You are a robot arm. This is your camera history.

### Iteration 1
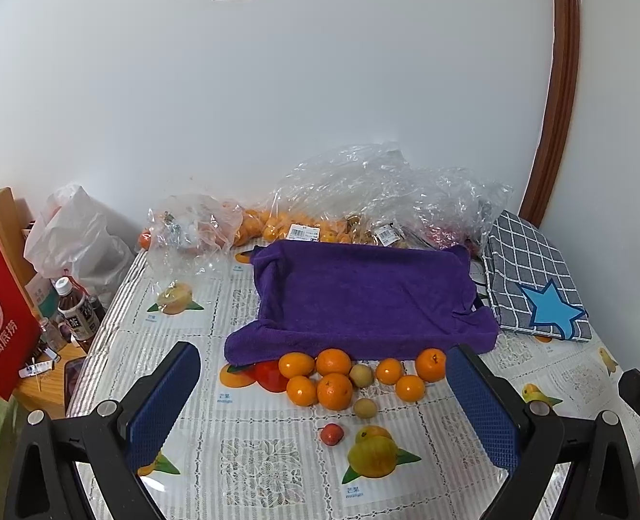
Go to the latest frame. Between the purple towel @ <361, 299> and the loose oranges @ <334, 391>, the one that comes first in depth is the loose oranges.
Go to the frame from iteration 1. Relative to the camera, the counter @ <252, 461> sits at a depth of twenty-four centimetres.

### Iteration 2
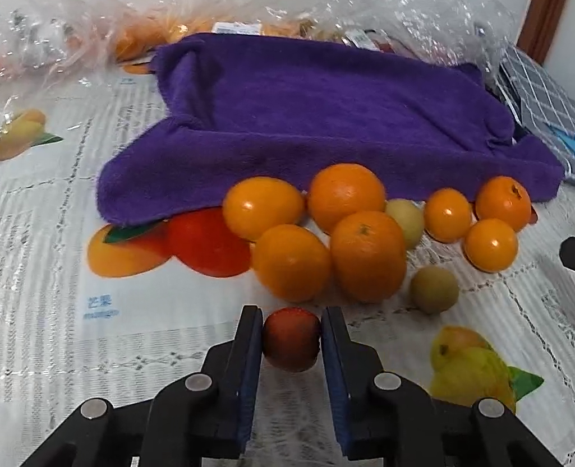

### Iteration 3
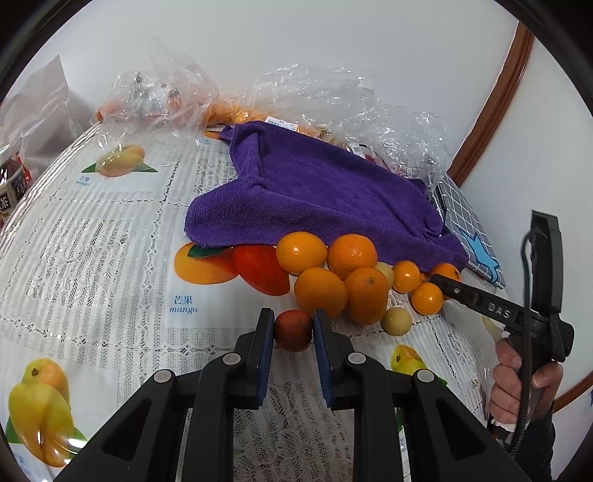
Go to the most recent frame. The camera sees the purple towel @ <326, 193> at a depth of twenty-eight centimetres.
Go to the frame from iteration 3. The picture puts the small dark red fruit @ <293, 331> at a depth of eleven centimetres.

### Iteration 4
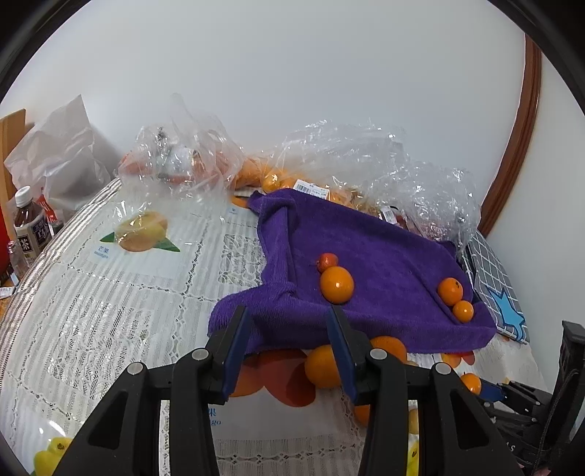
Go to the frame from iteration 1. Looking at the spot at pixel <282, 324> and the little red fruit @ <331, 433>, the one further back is the spot at pixel <282, 324>.
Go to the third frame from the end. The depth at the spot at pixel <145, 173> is sixteen centimetres.
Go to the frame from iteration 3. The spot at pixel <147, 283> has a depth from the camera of twelve centimetres.
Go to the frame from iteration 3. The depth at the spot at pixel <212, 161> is twenty-four centimetres.
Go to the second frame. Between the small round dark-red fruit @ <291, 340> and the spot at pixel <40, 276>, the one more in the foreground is the small round dark-red fruit @ <291, 340>.
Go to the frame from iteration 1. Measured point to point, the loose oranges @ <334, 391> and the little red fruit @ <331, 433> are five centimetres apart.
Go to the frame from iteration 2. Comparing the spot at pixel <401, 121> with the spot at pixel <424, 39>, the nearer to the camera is the spot at pixel <401, 121>.
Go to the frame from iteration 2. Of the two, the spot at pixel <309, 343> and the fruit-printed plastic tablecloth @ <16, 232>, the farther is the fruit-printed plastic tablecloth @ <16, 232>.
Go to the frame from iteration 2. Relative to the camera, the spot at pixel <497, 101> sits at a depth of thirty-two centimetres.
